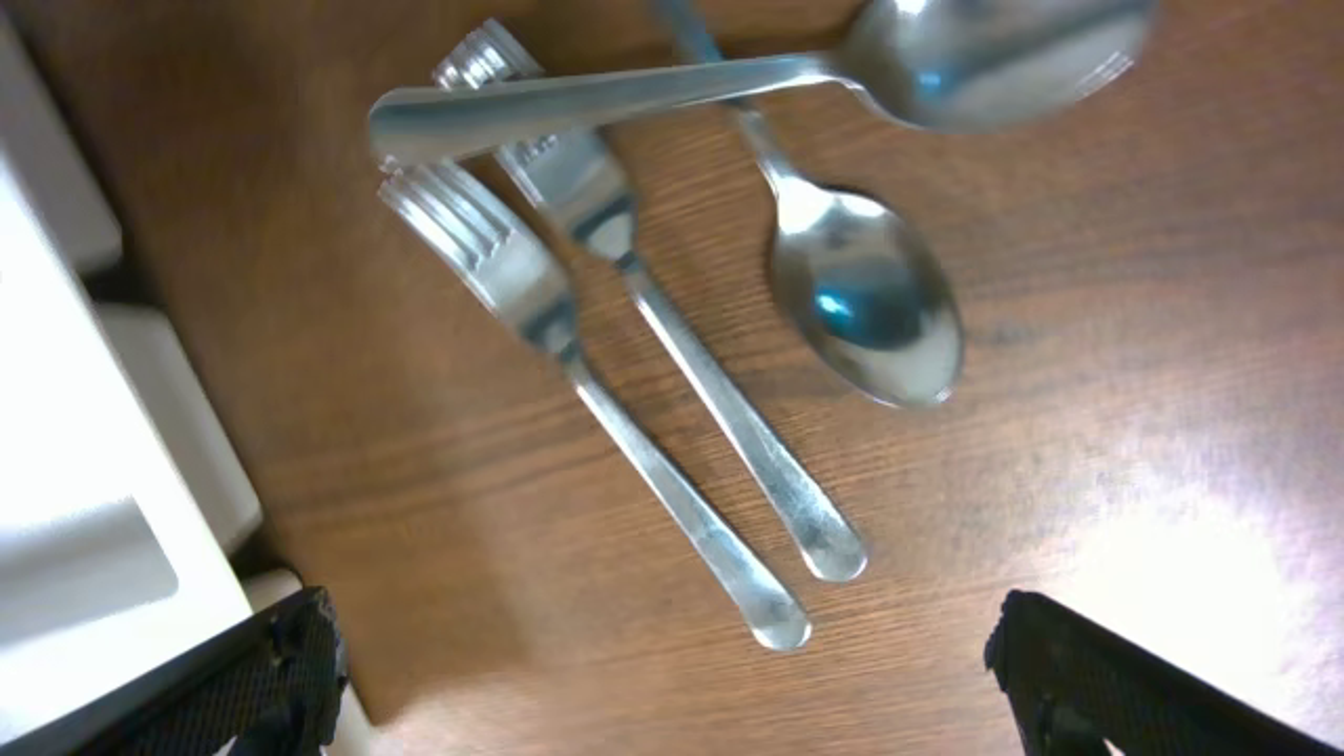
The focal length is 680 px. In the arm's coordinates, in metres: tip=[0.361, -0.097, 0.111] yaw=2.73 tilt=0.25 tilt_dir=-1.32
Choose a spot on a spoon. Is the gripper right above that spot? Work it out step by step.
Spoon: at (954, 64)
Spot straight below the gripper: (728, 401)
Offset right in the picture ≈ 0.055 m
Offset up in the picture ≈ 0.094 m
Picture right, in the arm's axes = (cos(yaw), sin(yaw)) = (cos(2.73), sin(2.73)) = (-0.916, 0.400)
Picture up, in the arm's axes = (-sin(yaw), cos(yaw)) = (-0.400, -0.916)
Move = offset right * picture right + offset up * picture up = 0.055 * (-0.916, 0.400) + 0.094 * (-0.400, -0.916) = (-0.088, -0.064) m
Goal = tip + move = (0.361, -0.097) + (-0.088, -0.064) = (0.273, -0.161) m
Distance to move = sqrt((-0.088)^2 + (-0.064)^2) = 0.109 m
Lined up (within 0.02 m)? 0.109 >= 0.02, so no
